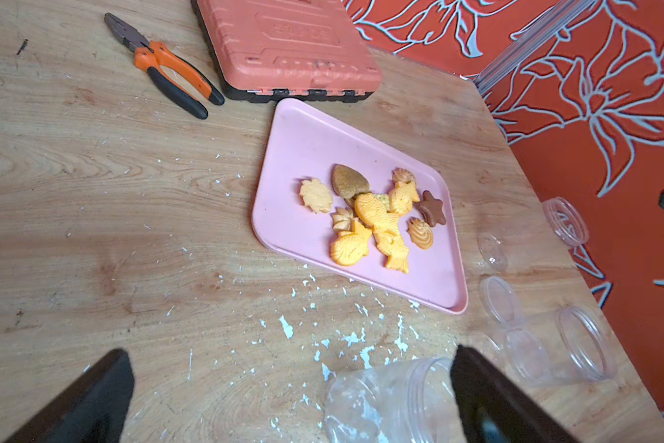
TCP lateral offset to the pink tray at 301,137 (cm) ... right: 1.8
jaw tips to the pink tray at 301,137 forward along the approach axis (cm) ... 36.5
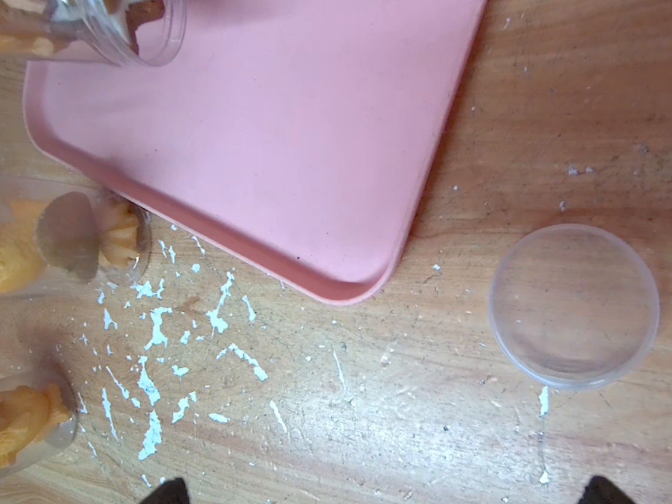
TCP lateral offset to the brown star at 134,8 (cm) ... left: 12.1
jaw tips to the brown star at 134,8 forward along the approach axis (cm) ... 15.8
